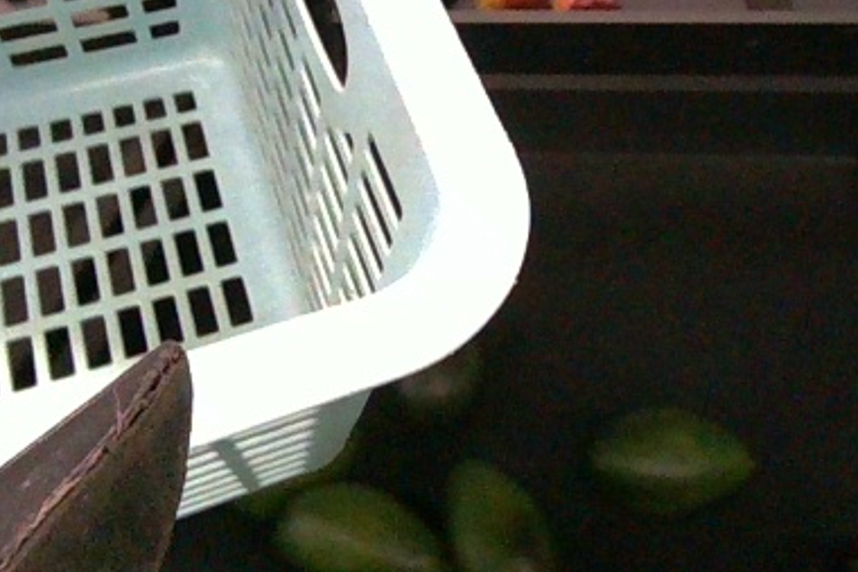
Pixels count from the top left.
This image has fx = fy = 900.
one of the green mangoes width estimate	63 mm
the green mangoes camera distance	494 mm
